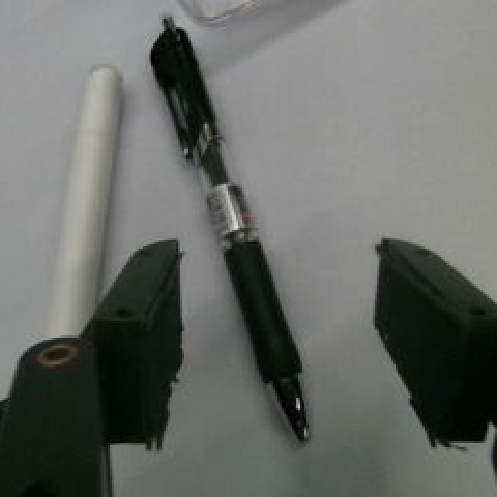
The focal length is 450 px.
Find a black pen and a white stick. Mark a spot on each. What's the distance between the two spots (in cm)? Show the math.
Black pen: at (230, 218), depth ≈ 13.1 cm
White stick: at (83, 195), depth ≈ 13.6 cm
Difference in the image plane ≈ 4.5 cm
Depth difference = 13.6 - 13.1 = 0.5 cm
Straight-line distance = √(difference in the image plane² + depth difference²) = √(4.5² + 0.5²) = 4.5 cm
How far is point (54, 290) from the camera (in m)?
0.13
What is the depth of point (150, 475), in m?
0.12
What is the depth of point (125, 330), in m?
0.07
